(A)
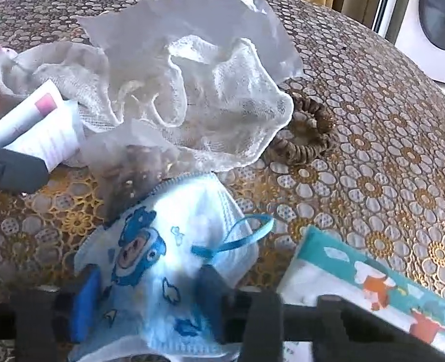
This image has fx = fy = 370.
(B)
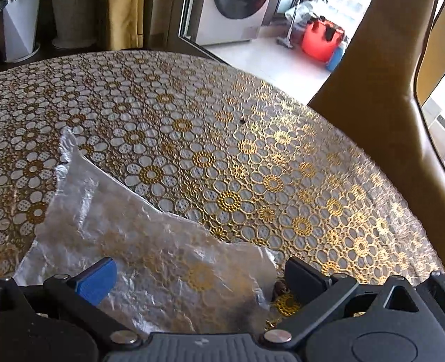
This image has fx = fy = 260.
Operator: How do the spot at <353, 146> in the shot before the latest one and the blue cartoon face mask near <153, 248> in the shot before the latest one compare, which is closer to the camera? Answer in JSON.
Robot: {"result": "blue cartoon face mask near <153, 248> in the shot before the latest one"}
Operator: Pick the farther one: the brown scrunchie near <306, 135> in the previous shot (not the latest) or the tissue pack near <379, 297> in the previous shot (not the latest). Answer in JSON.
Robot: {"result": "brown scrunchie"}
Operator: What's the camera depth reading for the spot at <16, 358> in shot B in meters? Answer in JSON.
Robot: {"result_m": 0.034}
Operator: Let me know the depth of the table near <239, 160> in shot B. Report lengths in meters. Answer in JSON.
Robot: {"result_m": 0.248}
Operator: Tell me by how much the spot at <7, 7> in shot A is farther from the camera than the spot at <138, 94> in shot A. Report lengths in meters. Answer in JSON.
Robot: {"result_m": 0.169}
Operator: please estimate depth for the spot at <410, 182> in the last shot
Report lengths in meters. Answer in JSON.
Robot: {"result_m": 0.456}
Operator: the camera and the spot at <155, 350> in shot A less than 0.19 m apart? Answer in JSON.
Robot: {"result": true}
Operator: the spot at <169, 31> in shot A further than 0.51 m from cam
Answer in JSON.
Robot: {"result": false}
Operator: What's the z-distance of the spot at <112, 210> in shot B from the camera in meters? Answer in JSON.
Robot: {"result_m": 0.185}
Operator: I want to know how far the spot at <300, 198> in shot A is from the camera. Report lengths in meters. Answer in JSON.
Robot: {"result_m": 0.221}
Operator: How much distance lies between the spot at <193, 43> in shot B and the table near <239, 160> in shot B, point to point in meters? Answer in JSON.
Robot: {"result_m": 1.199}
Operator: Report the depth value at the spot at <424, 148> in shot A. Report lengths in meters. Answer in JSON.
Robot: {"result_m": 0.284}
